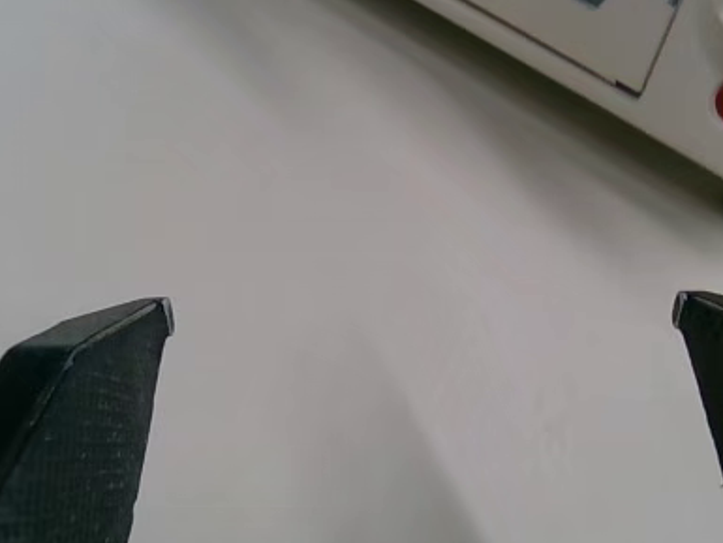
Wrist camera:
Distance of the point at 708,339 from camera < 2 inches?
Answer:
No
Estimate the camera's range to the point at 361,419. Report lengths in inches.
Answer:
Around 6.2 inches.
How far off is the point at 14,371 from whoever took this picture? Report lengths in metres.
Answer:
It's about 0.073 metres away.
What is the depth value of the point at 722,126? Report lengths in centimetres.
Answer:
Around 22.3 centimetres.
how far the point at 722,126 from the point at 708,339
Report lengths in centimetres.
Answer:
15.6 centimetres or so.
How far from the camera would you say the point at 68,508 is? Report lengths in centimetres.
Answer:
The point at 68,508 sits about 7.1 centimetres away.
